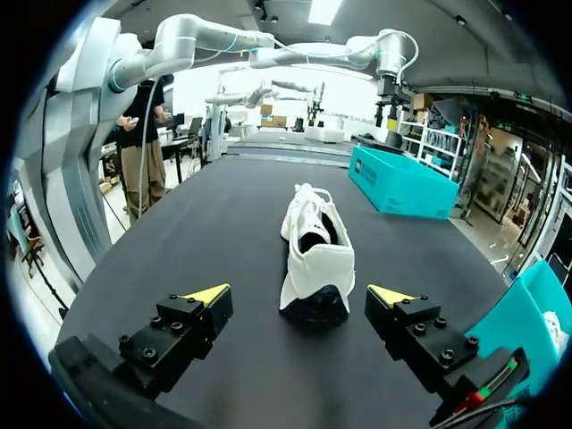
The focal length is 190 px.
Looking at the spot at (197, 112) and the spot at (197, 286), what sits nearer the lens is the spot at (197, 286).
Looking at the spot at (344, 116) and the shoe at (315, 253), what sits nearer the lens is the shoe at (315, 253).
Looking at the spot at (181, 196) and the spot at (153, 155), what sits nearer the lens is the spot at (181, 196).
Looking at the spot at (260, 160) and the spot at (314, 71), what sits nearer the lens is the spot at (260, 160).
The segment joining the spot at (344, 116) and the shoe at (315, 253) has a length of 4262mm.
